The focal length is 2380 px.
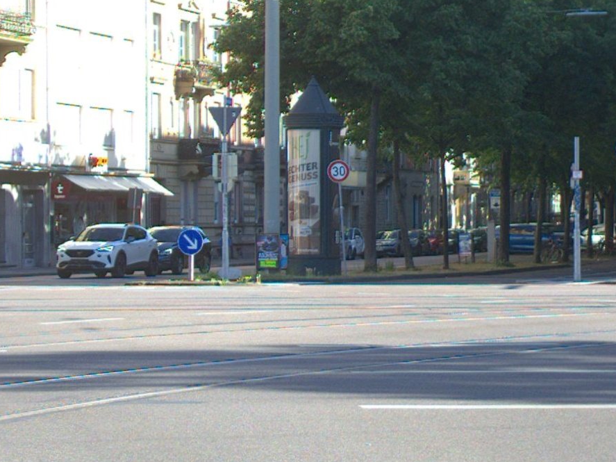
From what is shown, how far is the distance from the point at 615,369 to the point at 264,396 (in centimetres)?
429

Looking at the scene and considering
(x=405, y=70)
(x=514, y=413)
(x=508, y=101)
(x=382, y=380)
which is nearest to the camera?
(x=514, y=413)

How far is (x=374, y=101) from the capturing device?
73.2 meters

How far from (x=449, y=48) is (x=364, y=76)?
2741mm

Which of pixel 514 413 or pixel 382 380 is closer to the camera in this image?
pixel 514 413

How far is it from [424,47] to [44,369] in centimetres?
5214

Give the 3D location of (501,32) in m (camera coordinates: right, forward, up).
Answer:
(5.60, 69.23, 5.72)

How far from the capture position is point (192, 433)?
15.0 m

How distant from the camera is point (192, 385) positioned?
61.9 ft

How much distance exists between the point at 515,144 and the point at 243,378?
5983cm

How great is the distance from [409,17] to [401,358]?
48246 millimetres

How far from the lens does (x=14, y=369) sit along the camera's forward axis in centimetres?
2021

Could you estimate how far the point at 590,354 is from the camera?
892 inches

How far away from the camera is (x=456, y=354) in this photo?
73.8 feet

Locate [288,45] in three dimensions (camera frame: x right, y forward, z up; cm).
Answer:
(-51, 6164, 477)

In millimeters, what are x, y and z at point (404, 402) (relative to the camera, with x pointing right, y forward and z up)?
(705, 17394, -1247)

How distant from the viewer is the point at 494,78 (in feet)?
228

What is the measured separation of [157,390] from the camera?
18208 millimetres

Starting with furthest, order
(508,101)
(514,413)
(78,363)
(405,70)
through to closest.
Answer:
(508,101) → (405,70) → (78,363) → (514,413)

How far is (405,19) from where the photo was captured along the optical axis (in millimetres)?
66702

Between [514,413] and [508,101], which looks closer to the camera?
[514,413]

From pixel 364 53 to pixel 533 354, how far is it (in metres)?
45.6
